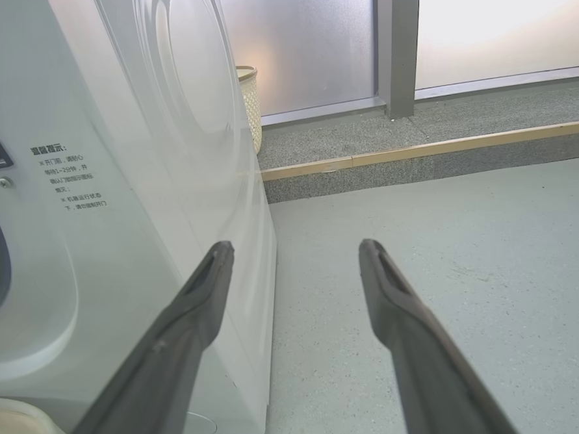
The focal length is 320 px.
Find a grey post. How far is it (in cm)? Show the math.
Pixel: (394, 42)
Endpoints: (377, 45), (416, 45)
Span in pixels = 416 - 377 = 39 px
True span ~ 12.0 cm
Distance from the camera = focal length * true span / span in pixels = 320 * 12.0 / 39 = 98.5 cm
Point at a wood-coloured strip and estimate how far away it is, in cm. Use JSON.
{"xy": [499, 140], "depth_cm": 91.0}
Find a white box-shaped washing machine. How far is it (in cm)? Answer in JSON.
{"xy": [141, 165], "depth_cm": 23.0}
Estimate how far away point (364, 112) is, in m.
1.128
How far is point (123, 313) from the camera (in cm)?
28.5
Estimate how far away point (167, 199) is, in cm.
26.2
